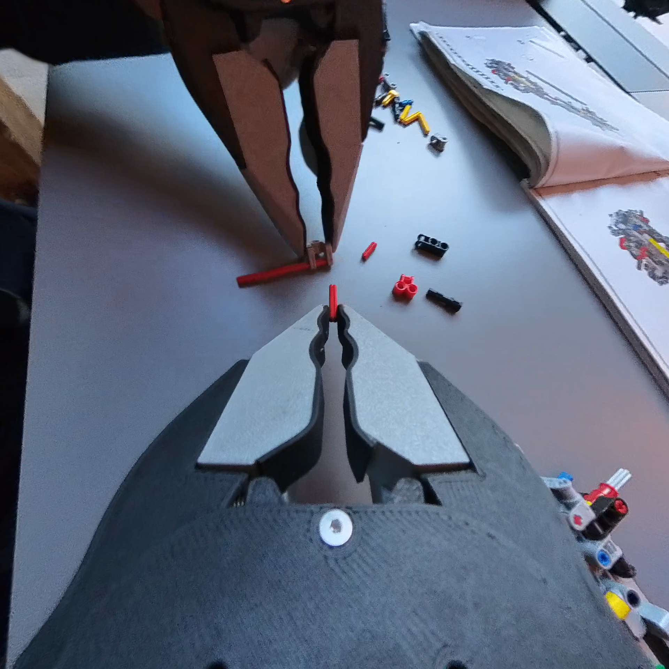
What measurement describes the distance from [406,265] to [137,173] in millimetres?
205

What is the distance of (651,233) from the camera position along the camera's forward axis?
23.8cm

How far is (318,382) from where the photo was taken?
88mm

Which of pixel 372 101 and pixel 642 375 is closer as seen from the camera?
pixel 372 101

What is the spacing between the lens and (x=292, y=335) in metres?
0.109

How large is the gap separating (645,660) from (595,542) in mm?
120

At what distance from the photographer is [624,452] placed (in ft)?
0.550

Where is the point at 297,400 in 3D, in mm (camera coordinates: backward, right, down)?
(-81, -11, 19)

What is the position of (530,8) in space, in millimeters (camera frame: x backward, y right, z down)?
(-394, 275, -458)

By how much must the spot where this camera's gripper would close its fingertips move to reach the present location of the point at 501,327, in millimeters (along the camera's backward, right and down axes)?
(-38, 114, 9)

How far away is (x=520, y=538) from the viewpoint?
0.052 metres

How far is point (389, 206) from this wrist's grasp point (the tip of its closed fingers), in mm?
119

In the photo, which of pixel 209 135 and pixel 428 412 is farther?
pixel 209 135

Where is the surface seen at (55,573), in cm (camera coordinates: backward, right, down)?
(-11.7, -11.7, 10.0)

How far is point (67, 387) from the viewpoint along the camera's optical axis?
5.69 inches

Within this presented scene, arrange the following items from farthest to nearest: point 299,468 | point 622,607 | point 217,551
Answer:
point 622,607
point 299,468
point 217,551

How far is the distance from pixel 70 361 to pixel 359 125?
0.198 metres

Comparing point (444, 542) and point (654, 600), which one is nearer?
point (444, 542)

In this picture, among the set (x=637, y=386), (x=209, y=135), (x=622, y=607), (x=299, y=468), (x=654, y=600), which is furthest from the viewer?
(x=209, y=135)

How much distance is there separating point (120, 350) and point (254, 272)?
0.087 metres

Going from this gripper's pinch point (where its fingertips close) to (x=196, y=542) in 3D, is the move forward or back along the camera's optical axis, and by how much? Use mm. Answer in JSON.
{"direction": "back", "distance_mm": 105}

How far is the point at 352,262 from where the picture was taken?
0.197m

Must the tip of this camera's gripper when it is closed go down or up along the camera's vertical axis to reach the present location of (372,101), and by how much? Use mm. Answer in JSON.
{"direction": "up", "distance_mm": 105}

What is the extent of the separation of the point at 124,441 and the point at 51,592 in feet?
0.194

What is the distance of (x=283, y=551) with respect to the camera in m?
0.047

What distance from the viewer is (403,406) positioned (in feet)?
0.259

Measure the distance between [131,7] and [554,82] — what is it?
1.307 feet
